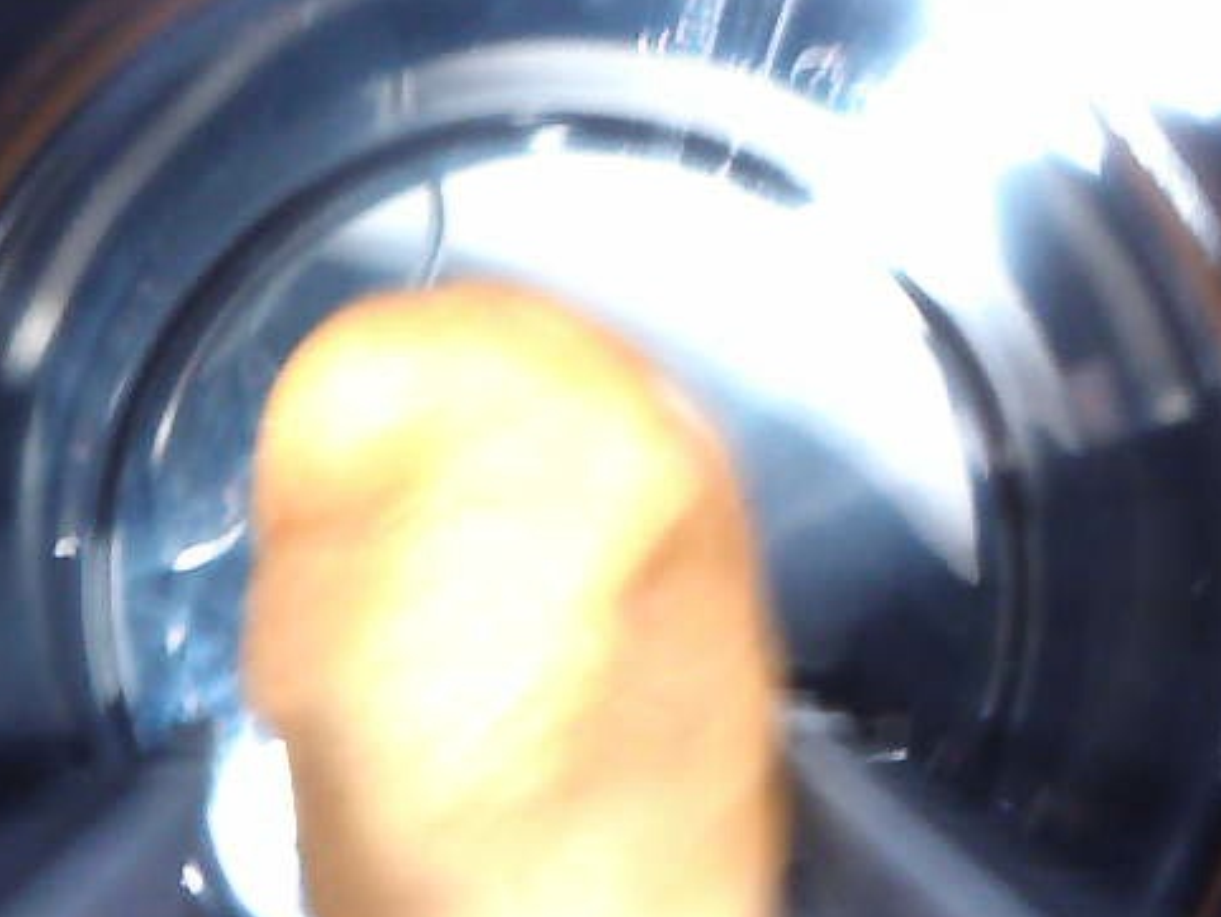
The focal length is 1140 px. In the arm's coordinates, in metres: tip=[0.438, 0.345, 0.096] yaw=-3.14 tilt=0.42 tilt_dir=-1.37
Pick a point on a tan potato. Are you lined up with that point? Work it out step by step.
Tan potato: pixel (510, 659)
Going straight down, the gripper lands at: (520, 736)
Gap right in the picture ≈ 0.002 m
Gap up in the picture ≈ 0.012 m
Picture right, in the arm's axes = (cos(yaw), sin(yaw)) = (cos(-3.14), sin(-3.14)) = (-1.000, -0.002)
Picture up, in the arm's axes = (-sin(yaw), cos(yaw)) = (0.002, -1.000)
Move = gap right × picture right + gap up × picture up = 0.002 × (-1.000, -0.002) + 0.012 × (0.002, -1.000) = (-0.002, -0.012) m
New position = tip + move = (0.438, 0.345) + (-0.002, -0.012) = (0.436, 0.333) m
Distance to move = √((-0.002)² + (-0.012)²) = 0.012 m
Lined up (within 0.02 m)? 0.012 < 0.02, so yes
